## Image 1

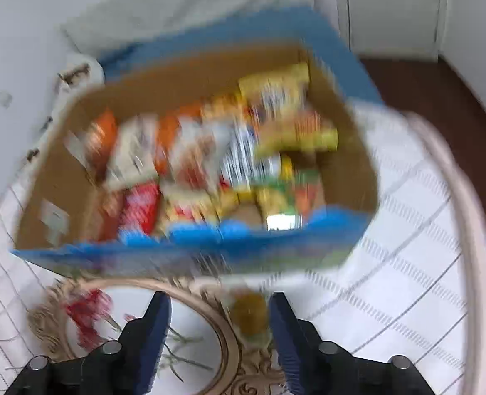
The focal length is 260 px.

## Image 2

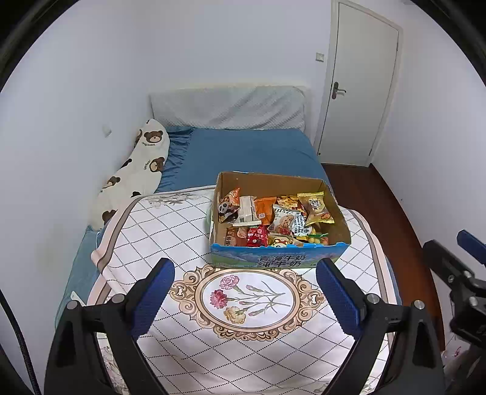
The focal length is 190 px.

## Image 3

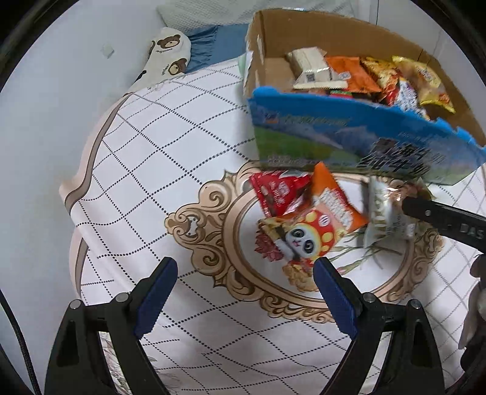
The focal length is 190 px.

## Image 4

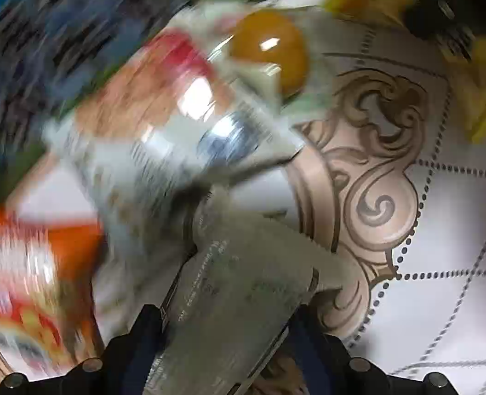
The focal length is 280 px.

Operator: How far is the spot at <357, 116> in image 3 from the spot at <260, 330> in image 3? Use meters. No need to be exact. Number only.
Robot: 0.25
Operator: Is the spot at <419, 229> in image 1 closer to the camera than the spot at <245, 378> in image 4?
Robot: No
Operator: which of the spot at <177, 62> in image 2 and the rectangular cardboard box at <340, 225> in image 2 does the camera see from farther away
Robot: spot at <177, 62> in image 2
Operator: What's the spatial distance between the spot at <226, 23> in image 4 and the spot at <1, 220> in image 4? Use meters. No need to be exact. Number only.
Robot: 0.14
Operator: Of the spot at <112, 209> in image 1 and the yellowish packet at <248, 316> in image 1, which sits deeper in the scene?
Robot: spot at <112, 209> in image 1
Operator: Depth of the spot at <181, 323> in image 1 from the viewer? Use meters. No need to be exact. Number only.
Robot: 0.24
